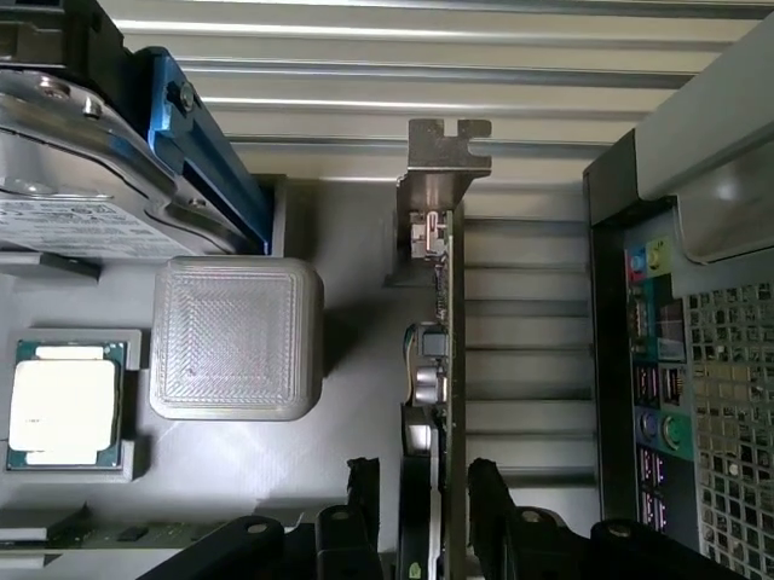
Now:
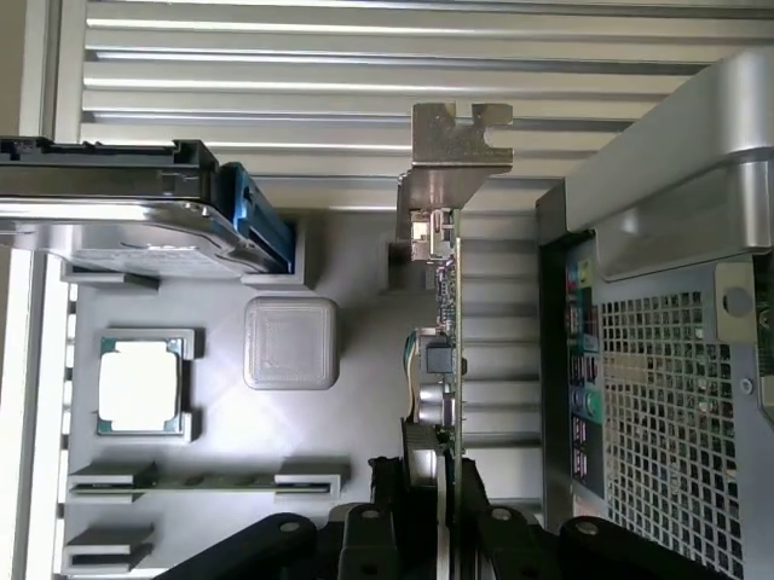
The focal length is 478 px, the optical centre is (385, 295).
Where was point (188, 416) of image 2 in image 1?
[129, 444]
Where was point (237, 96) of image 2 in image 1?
[208, 40]
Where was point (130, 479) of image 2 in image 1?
[42, 533]
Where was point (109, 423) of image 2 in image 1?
[23, 455]
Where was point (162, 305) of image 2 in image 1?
[104, 299]
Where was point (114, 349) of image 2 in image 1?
[34, 356]
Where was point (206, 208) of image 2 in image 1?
[88, 98]
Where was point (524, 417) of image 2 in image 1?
[573, 447]
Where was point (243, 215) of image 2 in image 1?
[164, 127]
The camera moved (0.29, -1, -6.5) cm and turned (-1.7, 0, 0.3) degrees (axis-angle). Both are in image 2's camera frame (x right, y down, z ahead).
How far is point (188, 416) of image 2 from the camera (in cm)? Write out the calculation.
Match in image 1: (129, 444)
Lens distortion: small
With the camera's turn undone = (129, 444) rotated by (1.7, 0, -0.3) degrees = (132, 430)
Shift in x = 132 - 188 = -56 px
Pixels from centre = 132 - 385 = -253 px
Depth = (focal length * move right - pixels from centre * move ahead) / shift = (478 * 0.29 - (-253) * (-6.5)) / (-56) = (138.62 - 1644.5) / (-56) = -1505.88 / (-56) = 26.9 cm
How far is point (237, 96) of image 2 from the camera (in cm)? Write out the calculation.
Match in image 1: (208, 40)
Lens distortion: small
With the camera's turn undone = (208, 40) rotated by (1.7, 0, -0.3) degrees = (204, 22)
Shift in y = 22 - 96 = -74 px
Pixels from centre = 22 - 295 = -273 px
Depth = (focal length * move down - pixels from centre * move ahead) / shift = (478 * (-1) - (-273) * (-6.5)) / (-74) = (-478 - 1774.5) / (-74) = -2252.5 / (-74) = 30.4 cm
